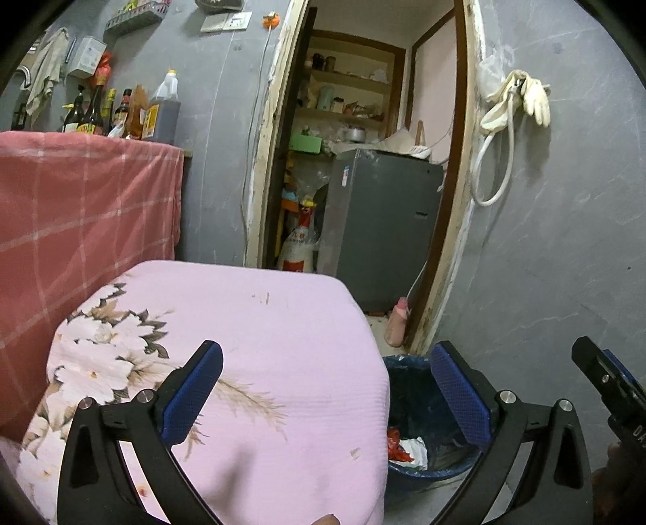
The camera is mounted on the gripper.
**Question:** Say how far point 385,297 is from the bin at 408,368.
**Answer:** Approximately 0.871 m.

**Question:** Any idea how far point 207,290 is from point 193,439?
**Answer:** Approximately 0.270 m.

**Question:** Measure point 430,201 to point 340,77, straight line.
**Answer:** Approximately 1.366 m.

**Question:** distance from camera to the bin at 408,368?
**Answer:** Approximately 0.448 m.

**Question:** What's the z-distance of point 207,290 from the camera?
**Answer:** Approximately 0.376 m.

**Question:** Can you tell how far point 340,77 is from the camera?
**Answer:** Approximately 1.563 m.

